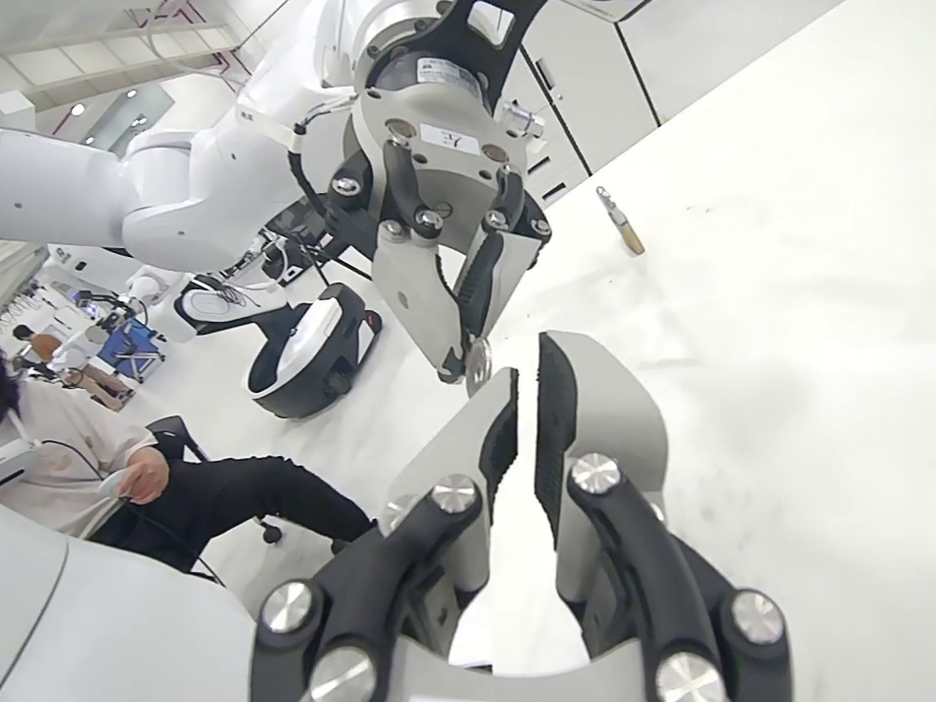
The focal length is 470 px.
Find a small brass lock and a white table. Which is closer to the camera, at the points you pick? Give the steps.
Small brass lock: at (626, 229), depth ≈ 42.0 cm
White table: at (850, 261), depth ≈ 27.9 cm
Depths: 27.9 < 42.0
Answer: white table
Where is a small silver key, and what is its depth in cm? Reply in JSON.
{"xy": [480, 359], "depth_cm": 14.8}
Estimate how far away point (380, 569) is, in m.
0.072
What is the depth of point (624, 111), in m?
2.289
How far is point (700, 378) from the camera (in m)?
0.290
